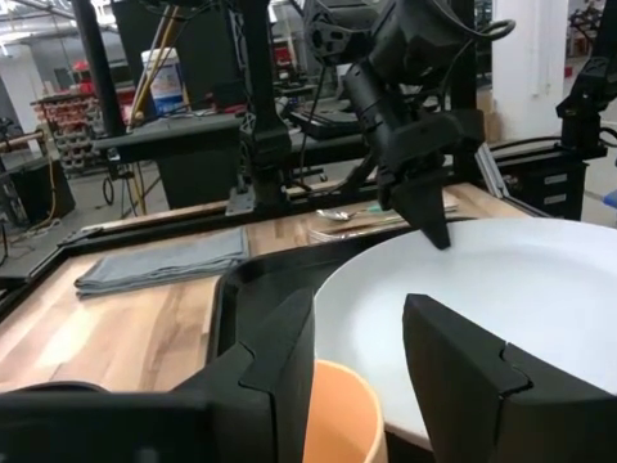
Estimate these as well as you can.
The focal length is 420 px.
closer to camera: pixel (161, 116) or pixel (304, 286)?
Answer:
Pixel (304, 286)
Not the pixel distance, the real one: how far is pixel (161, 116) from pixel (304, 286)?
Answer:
1062 millimeters
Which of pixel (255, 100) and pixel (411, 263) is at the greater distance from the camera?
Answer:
Pixel (255, 100)
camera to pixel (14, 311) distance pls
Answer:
579 millimeters
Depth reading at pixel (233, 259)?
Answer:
606 millimeters
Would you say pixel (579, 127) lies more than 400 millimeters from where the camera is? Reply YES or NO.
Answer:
YES
